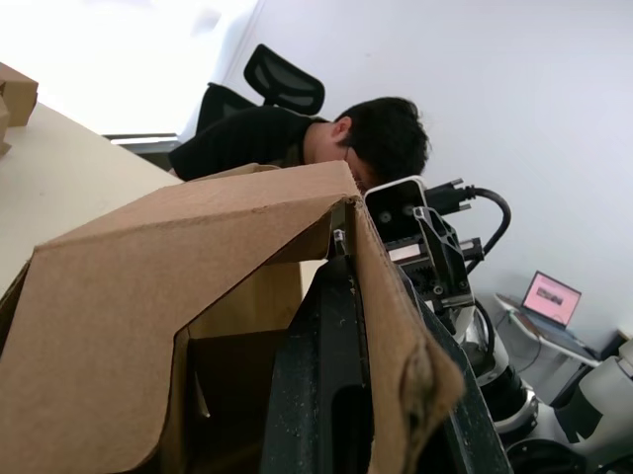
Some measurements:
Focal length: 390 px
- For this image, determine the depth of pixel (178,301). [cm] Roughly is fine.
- 7 centimetres.
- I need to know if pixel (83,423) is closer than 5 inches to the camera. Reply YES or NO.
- YES.
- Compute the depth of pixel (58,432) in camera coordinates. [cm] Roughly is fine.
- 6 centimetres.
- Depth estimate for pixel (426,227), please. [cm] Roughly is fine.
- 22 centimetres.
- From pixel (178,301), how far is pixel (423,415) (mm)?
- 43 millimetres.
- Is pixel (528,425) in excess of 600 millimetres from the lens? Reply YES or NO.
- NO.
